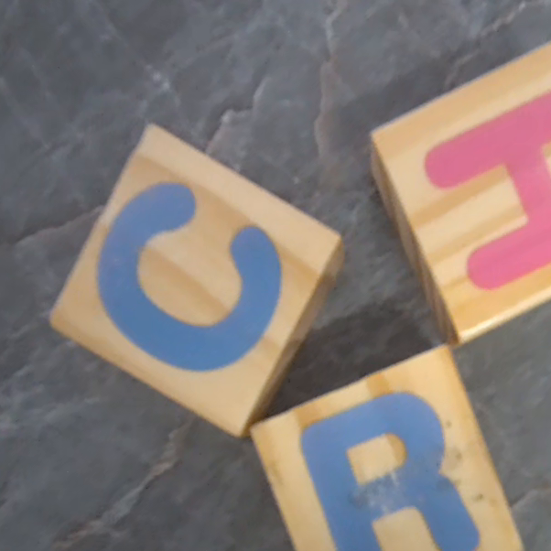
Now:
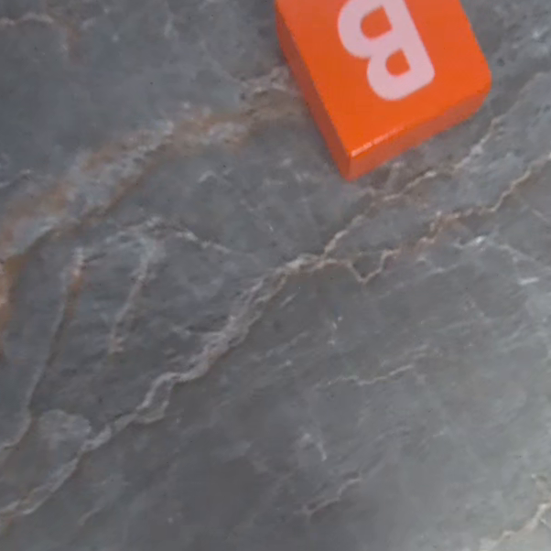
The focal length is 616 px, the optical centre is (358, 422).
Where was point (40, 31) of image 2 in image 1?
out of view
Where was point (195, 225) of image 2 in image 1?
out of view
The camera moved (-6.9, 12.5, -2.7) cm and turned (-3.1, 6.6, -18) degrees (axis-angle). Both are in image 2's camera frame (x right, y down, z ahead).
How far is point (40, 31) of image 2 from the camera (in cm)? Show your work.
In image 1: out of view, so can't triangulate
Depth by eye ≈ 11.6 cm
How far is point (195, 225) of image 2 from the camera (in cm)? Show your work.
In image 1: out of view, so can't triangulate
Depth by eye ≈ 12.2 cm
